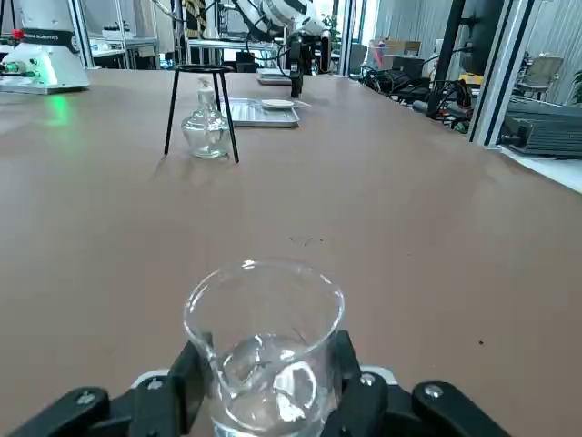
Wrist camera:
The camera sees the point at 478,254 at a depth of 0.33m.
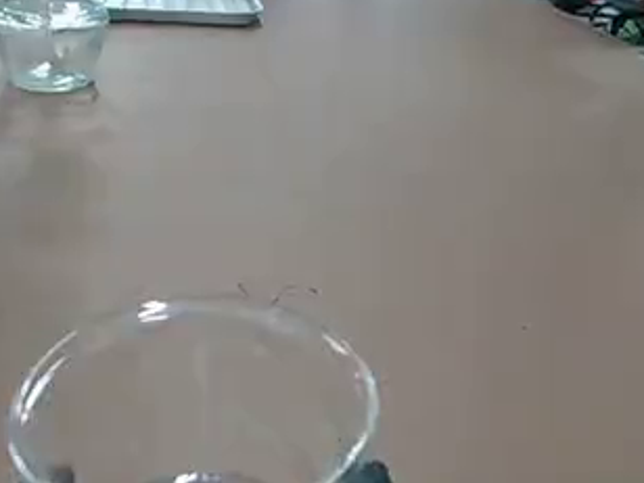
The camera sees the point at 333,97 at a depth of 0.56m.
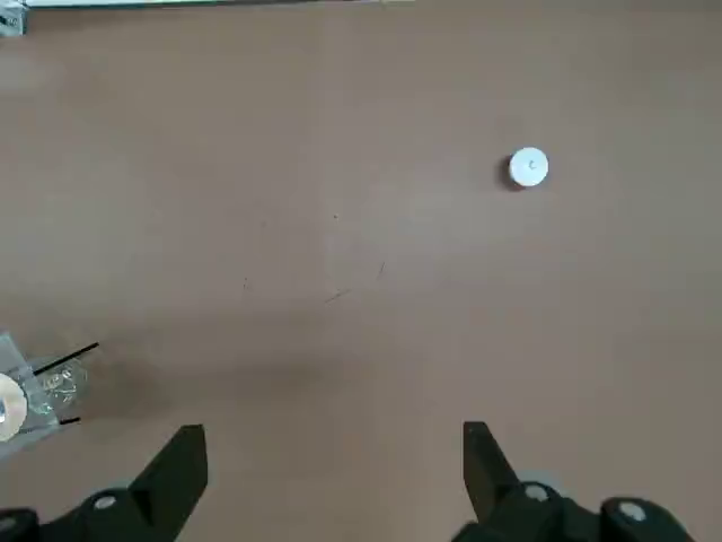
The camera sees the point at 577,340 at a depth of 0.63m.
